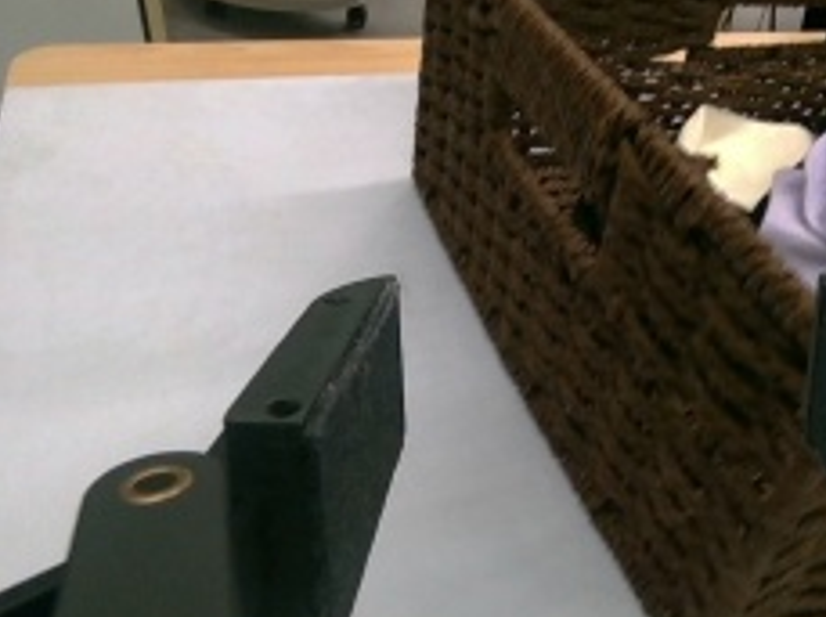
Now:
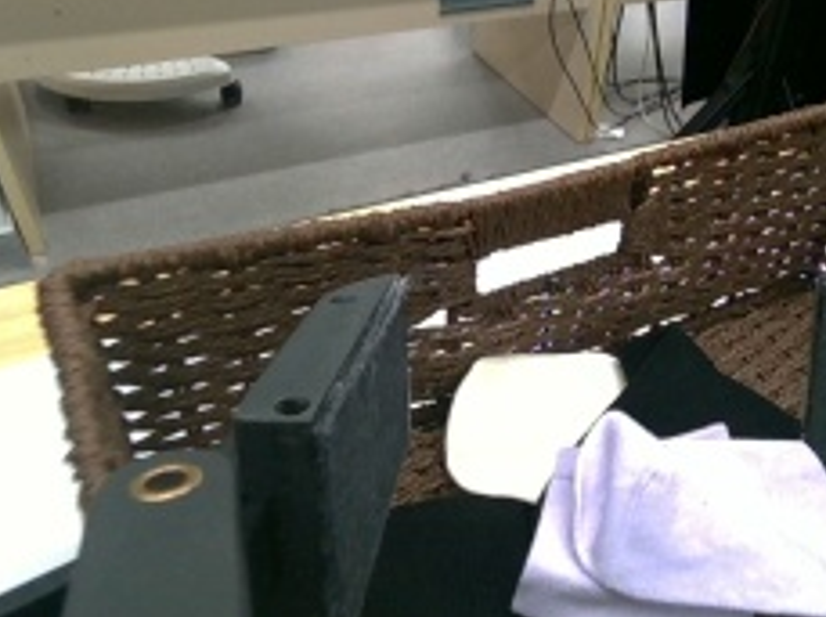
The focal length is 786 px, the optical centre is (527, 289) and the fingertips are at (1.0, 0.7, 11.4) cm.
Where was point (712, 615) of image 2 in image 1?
out of view
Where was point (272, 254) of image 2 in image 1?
out of view
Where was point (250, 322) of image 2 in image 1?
[549, 7]
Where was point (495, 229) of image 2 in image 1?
out of view
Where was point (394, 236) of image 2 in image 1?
out of view
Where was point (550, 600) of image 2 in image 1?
[785, 252]
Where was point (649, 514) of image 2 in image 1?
out of view
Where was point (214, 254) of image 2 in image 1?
out of view
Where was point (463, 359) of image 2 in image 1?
[693, 98]
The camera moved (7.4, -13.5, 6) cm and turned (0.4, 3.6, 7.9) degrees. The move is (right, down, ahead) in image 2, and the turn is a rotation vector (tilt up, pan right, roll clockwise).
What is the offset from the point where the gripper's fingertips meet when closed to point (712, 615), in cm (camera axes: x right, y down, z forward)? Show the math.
Same point in image 1: out of view, so can't triangulate
Depth ≈ 27.1 cm
Right of the camera = (x - centre x) × depth / focal length = (712 - 527) × 27.1 / 786 = 6.4 cm
Down from the camera = (y - centre y) × depth / focal length = (615 - 289) × 27.1 / 786 = 11.2 cm
Offset = (right, down, depth) - fingertips = (6.4, 11.2, 27.1) - (1.0, 0.7, 11.4) = (5.4, 10.5, 15.7) cm
If I closed now, would that point be between the fingertips? no
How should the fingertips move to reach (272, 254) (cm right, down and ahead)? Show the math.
Same point in image 1: out of view, so can't triangulate
Depth ≈ 28.0 cm
Right of the camera = (x - centre x) × depth / focal length = (272 - 527) × 28.0 / 786 = -9.1 cm
Down from the camera = (y - centre y) × depth / focal length = (254 - 289) × 28.0 / 786 = -1.2 cm
Offset = (right, down, depth) - fingertips = (-9.1, -1.2, 28.0) - (1.0, 0.7, 11.4) = (-10.1, -1.9, 16.6) cm
If I closed now, would that point be between the fingertips? no
